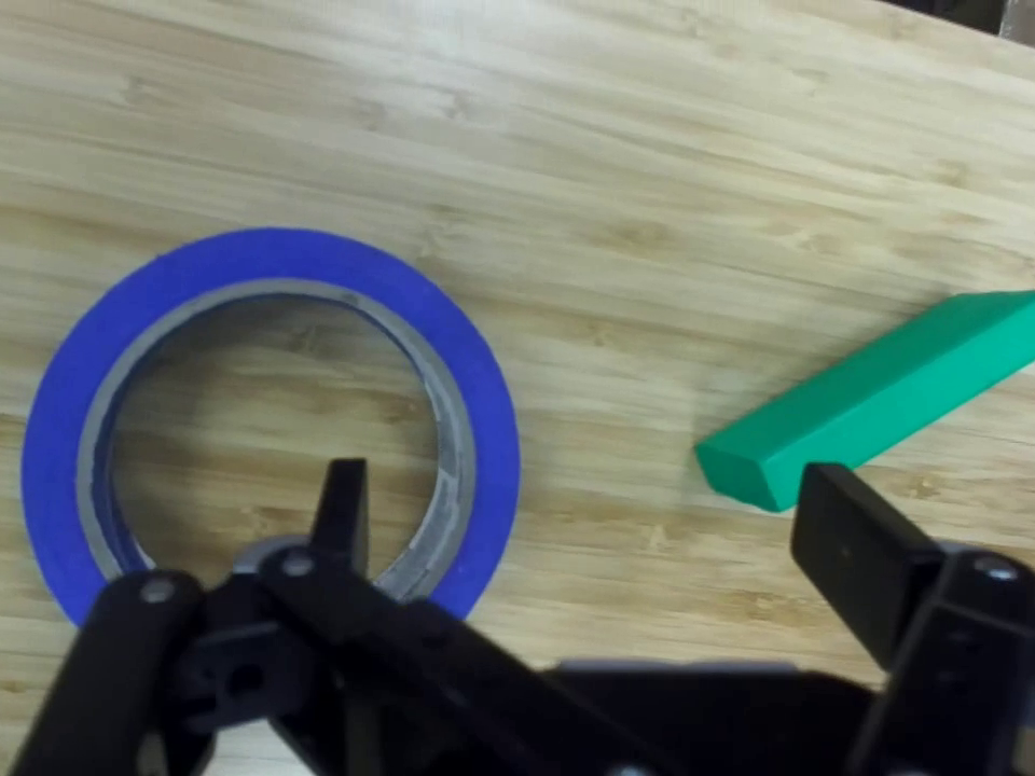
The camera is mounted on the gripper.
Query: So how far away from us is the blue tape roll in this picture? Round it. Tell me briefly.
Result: It's 15 cm away.
